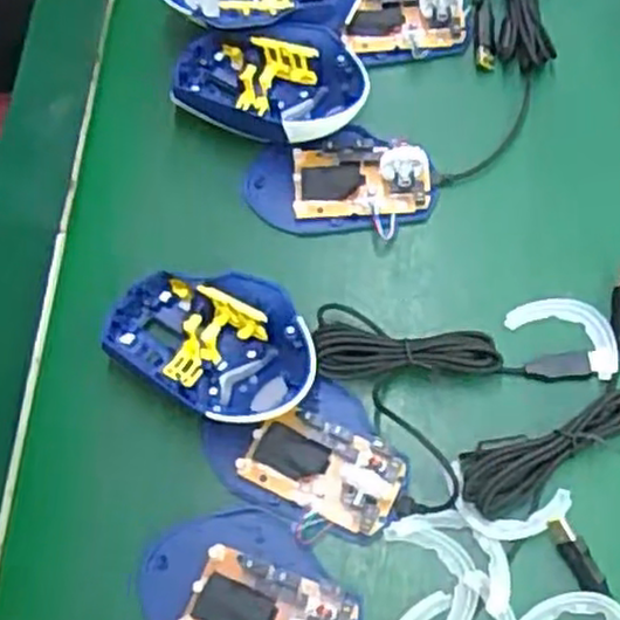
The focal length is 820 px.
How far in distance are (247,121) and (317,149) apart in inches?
1.75

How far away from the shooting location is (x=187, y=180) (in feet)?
1.67

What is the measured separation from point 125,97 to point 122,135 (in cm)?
2.5

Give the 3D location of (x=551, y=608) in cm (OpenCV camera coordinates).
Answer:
(11.6, 14.4, 38.5)

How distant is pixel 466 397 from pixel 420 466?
0.05 m

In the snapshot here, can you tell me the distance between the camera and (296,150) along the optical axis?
1.600 ft

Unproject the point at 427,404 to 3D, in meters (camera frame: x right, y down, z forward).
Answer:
(0.065, 0.052, 0.449)

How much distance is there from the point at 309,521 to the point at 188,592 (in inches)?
2.65

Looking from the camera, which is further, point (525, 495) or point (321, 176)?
point (321, 176)

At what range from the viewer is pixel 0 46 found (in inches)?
31.72

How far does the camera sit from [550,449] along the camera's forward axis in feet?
1.32

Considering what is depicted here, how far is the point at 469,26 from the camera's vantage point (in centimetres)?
52.1

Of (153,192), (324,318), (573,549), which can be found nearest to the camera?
(573,549)

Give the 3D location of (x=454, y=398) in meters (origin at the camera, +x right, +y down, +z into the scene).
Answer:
(0.080, 0.049, 0.449)

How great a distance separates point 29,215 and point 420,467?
27.0 centimetres

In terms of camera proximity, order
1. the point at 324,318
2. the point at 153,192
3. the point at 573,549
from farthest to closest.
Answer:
the point at 153,192 → the point at 324,318 → the point at 573,549

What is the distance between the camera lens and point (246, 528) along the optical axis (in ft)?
1.38

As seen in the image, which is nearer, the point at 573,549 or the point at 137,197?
the point at 573,549

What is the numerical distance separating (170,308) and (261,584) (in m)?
0.15

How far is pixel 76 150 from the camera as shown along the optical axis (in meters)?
0.51

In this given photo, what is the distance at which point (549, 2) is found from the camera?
1.721ft

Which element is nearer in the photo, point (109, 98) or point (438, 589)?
point (438, 589)

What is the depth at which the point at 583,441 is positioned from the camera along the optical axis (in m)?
0.40
